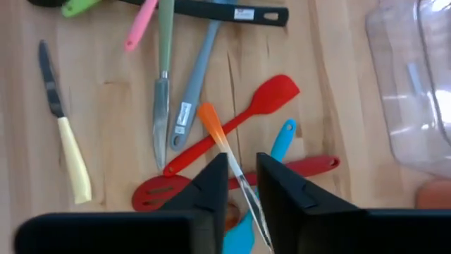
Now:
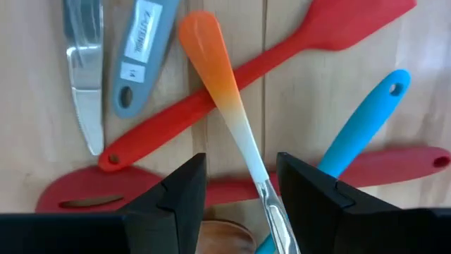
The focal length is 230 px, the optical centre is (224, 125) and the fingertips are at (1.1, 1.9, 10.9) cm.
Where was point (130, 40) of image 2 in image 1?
[179, 117]
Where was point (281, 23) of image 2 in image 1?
[241, 104]
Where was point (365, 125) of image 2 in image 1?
[281, 146]
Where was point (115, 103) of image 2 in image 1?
[171, 143]
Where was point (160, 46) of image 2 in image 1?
[190, 118]
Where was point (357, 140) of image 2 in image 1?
[280, 151]
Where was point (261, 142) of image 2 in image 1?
[239, 158]
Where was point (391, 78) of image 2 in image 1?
[288, 123]
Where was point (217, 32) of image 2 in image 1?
[213, 111]
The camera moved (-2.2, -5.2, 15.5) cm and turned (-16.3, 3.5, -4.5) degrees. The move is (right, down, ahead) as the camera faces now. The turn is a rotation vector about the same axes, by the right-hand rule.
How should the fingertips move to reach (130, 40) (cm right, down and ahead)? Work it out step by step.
Match in image 1: (179, 117)
Lens distortion: small
Corrected for the turn = (179, 117) rotated by (16.3, -3.5, 4.5) degrees = (165, 44)
Disparity in x = 165 − 130 = 35 px
Pixels from centre = 165 − 224 = -59 px
Depth = (focal length × move right − pixels from centre × move ahead) ÷ disparity = (230 × (-2.2) − (-59) × 15.5) ÷ 35 = (-506 − (-914.5)) ÷ 35 = 408.5 ÷ 35 = 11.7 cm
Right of the camera = (x − centre x) × depth ÷ focal length = (130 − 224) × 11.7 ÷ 230 = -4.8 cm
Down from the camera = (y − centre y) × depth ÷ focal length = (40 − 125) × 11.7 ÷ 230 = -4.3 cm
From the fingertips = (right, down, depth) − fingertips = (-4.8, -4.3, 11.7) − (1.1, 1.9, 10.9) = (-5.9, -6.2, 0.8) cm
If I closed now, would that point be between the fingertips? no
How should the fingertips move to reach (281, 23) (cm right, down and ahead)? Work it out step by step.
Match in image 1: (241, 104)
Lens distortion: small
Corrected for the turn = (241, 104) rotated by (16.3, -3.5, 4.5) degrees = (232, 36)
Disparity in x = 232 − 281 = -49 px
Pixels from centre = 232 − 224 = 8 px
Depth = (focal length × move right − pixels from centre × move ahead) ÷ disparity = (230 × (-2.2) − 8 × 15.5) ÷ (-49) = (-506 − 124) ÷ (-49) = -630 ÷ (-49) = 12.9 cm
Right of the camera = (x − centre x) × depth ÷ focal length = (281 − 224) × 12.9 ÷ 230 = 3.2 cm
Down from the camera = (y − centre y) × depth ÷ focal length = (23 − 125) × 12.9 ÷ 230 = -5.7 cm
From the fingertips = (right, down, depth) − fingertips = (3.2, -5.7, 12.9) − (1.1, 1.9, 10.9) = (2.1, -7.6, 2.0) cm
If I closed now, would that point be between the fingertips? no
